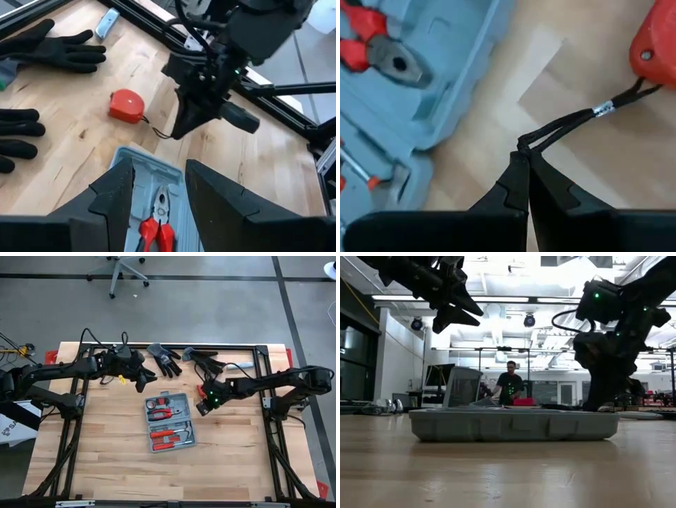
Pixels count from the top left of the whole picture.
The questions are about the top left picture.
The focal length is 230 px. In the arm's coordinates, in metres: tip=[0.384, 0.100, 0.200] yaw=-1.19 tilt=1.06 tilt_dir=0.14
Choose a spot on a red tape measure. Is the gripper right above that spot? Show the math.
Red tape measure: pixel (124, 106)
Going straight down, the gripper lands at: (76, 246)
Error right in the picture ≈ 0.041 m
Error up in the picture ≈ 0.214 m
Picture right, in the arm's axes = (cos(yaw), sin(yaw)) = (cos(-1.19), sin(-1.19)) = (0.372, -0.928)
Picture up, in the arm's axes = (-sin(yaw), cos(yaw)) = (0.928, 0.372)
Move = error right · picture right + error up · picture up = 0.041 · (0.372, -0.928) + 0.214 · (0.928, 0.372) = (0.214, 0.042) m
Goal = tip + move = (0.384, 0.100) + (0.214, 0.042) = (0.598, 0.142) m
Length of the move = √(0.214² + 0.042²) = 0.218 m
Lined up (within 0.02 m)? 0.218 ≥ 0.02, so no
